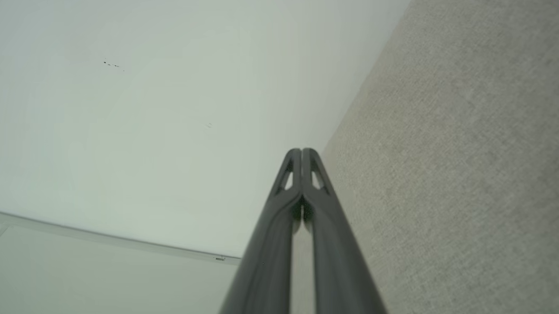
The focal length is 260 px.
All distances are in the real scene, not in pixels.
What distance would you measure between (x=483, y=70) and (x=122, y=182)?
0.93 metres

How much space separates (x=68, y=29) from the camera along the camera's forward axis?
537mm

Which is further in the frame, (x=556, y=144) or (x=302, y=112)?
(x=302, y=112)

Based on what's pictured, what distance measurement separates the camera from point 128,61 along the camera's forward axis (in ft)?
1.95

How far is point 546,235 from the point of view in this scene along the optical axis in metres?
0.11

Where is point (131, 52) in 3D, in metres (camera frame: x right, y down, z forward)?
(-0.330, -0.233, 0.580)

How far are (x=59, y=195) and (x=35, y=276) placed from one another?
0.24 metres

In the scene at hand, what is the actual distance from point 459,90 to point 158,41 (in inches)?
23.25

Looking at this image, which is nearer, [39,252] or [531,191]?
[531,191]

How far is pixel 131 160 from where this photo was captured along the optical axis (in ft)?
2.54

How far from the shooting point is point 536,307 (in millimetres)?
112

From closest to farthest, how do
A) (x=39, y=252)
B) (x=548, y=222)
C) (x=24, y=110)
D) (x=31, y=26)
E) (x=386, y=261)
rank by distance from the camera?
1. (x=548, y=222)
2. (x=386, y=261)
3. (x=31, y=26)
4. (x=24, y=110)
5. (x=39, y=252)

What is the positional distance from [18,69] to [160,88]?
0.31 m

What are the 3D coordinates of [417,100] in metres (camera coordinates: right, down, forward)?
(0.131, -0.054, 0.233)

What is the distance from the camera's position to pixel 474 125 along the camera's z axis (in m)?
0.16

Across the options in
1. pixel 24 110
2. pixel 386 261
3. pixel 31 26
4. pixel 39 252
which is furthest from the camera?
pixel 39 252

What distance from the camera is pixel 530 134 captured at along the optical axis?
0.425 feet

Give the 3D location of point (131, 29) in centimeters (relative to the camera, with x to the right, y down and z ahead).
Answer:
(-31.4, -27.1, 54.9)

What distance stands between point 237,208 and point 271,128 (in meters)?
0.34

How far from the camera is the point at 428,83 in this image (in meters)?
0.22

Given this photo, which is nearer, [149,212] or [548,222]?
[548,222]

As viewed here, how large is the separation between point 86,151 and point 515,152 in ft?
3.05

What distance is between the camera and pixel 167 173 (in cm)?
80.7
